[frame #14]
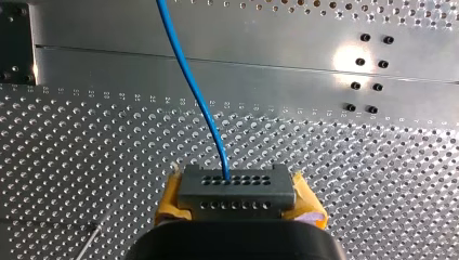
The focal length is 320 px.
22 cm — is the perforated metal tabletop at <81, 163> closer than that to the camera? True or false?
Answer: false
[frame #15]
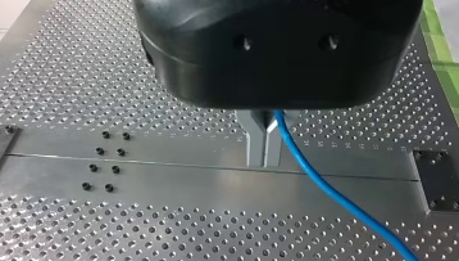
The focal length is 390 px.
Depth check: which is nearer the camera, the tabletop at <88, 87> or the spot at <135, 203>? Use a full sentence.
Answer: Looking at the tabletop at <88, 87> and the spot at <135, 203>, what sits nearer the lens is the spot at <135, 203>.
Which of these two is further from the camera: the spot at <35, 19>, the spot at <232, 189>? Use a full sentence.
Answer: Checking the spot at <35, 19> against the spot at <232, 189>, the farther from the camera turns out to be the spot at <35, 19>.
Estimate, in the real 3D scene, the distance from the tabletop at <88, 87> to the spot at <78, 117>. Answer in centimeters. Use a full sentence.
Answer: A straight line from the tabletop at <88, 87> to the spot at <78, 117> would be 6.7 cm long.
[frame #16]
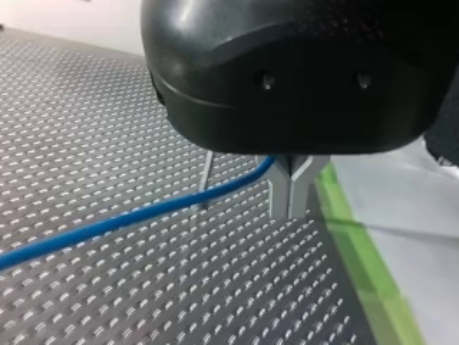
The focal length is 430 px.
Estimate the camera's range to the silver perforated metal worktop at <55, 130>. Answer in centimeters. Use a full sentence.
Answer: The camera sees the silver perforated metal worktop at <55, 130> at a depth of 55.0 cm.
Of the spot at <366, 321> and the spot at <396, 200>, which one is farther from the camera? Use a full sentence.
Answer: Out of the spot at <396, 200> and the spot at <366, 321>, the one further from the camera is the spot at <396, 200>.
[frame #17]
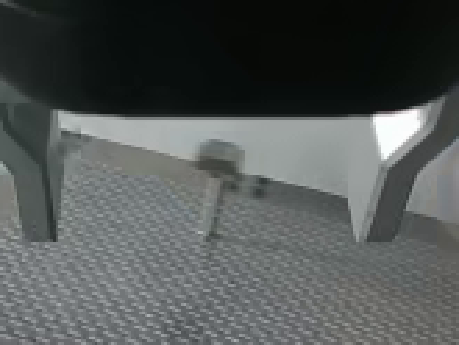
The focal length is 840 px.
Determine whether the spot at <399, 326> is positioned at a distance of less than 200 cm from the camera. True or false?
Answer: true
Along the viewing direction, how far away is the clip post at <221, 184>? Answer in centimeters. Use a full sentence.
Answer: As far as I can tell, the clip post at <221, 184> is 85.6 cm from the camera.
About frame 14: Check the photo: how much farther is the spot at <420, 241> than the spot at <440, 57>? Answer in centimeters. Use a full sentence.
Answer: The extra depth of the spot at <420, 241> over the spot at <440, 57> is 8.5 cm.
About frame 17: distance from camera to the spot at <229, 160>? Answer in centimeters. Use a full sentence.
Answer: The picture puts the spot at <229, 160> at a depth of 80.6 cm.
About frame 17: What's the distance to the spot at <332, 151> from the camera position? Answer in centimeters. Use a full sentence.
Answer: From where the picture was taken, the spot at <332, 151> is about 149.8 cm away.
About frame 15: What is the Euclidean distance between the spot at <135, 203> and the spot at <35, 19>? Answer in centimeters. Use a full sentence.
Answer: In the real scene, the spot at <135, 203> and the spot at <35, 19> are separated by 48.5 cm, point to point.
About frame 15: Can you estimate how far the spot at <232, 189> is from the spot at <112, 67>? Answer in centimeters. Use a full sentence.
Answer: The distance from the spot at <112, 67> to the spot at <232, 189> is 32.4 cm.
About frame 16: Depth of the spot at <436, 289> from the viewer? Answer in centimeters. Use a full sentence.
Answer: Seen from the camera, the spot at <436, 289> lies at a depth of 45.1 cm.
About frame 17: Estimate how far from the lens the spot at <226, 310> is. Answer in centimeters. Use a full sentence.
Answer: From where the picture was taken, the spot at <226, 310> is about 78.1 cm away.
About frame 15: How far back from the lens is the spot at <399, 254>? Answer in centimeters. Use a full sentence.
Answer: The spot at <399, 254> appears at a camera distance of 45.9 cm.
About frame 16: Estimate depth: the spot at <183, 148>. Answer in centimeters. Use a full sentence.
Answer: The spot at <183, 148> has a depth from the camera of 58.3 cm.
